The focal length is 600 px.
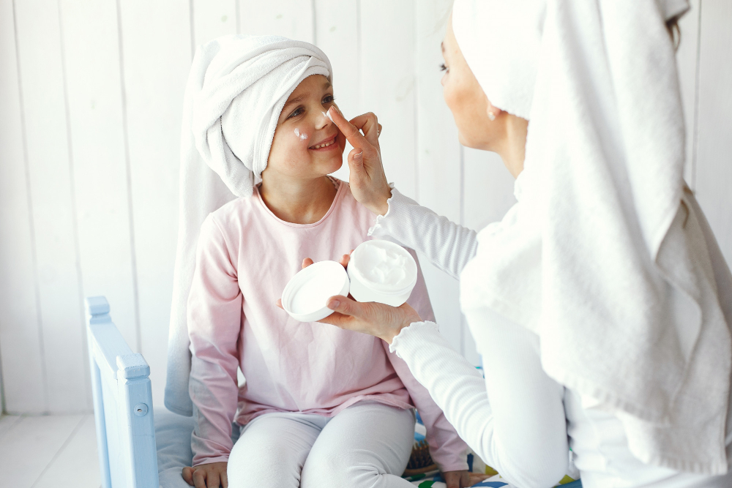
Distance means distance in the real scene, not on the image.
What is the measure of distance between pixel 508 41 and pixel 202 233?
840mm

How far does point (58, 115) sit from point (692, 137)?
76.9 inches

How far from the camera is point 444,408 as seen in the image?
2.81 feet

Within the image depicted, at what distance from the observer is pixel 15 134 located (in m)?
1.89

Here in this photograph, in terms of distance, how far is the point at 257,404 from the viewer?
1335 millimetres

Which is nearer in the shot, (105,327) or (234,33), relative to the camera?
(105,327)

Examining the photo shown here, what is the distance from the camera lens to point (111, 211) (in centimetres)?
194

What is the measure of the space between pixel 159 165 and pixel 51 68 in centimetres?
44

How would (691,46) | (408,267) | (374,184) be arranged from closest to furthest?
(408,267), (374,184), (691,46)

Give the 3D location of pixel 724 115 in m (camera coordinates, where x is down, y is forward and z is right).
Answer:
(-0.37, 1.71, 1.03)

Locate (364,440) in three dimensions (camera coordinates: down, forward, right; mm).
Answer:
(370, 1124, -2)

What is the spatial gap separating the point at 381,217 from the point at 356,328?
32 cm

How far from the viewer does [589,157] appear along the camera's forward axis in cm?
60

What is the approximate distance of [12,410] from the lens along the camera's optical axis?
2074mm

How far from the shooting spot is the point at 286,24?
182 centimetres

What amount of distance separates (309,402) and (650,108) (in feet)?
3.00

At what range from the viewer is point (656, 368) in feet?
2.06

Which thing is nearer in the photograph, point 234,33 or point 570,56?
point 570,56

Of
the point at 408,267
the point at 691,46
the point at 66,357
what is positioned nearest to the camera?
the point at 408,267

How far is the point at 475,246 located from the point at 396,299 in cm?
32

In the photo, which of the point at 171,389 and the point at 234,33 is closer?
the point at 171,389

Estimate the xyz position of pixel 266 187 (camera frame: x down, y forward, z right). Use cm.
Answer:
(-13, 134, -23)

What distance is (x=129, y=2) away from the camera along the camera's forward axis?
1.83 metres
